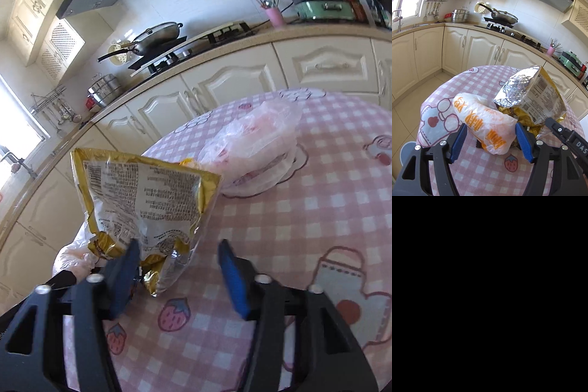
closer one (pixel (x=299, y=220), pixel (x=134, y=266)):
Pixel (x=134, y=266)
closer one (pixel (x=107, y=74), the crinkled yellow foil-lined snack packet located at (x=145, y=199)):
The crinkled yellow foil-lined snack packet located at (x=145, y=199)
closer one (pixel (x=234, y=245), pixel (x=244, y=348)):
Pixel (x=244, y=348)
camera range to pixel (x=147, y=321):
12.5cm
